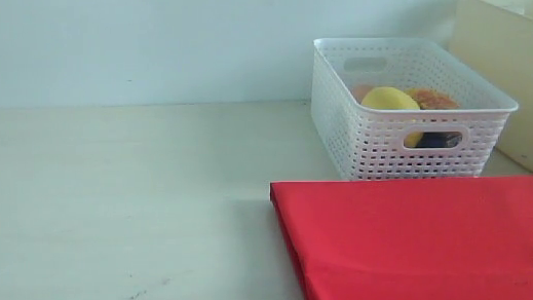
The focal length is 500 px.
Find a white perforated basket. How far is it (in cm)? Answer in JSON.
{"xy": [364, 138], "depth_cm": 46.2}
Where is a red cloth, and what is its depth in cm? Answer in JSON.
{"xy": [421, 271], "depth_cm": 37.8}
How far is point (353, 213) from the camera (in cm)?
43.0
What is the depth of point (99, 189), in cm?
49.9
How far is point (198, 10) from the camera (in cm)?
60.9
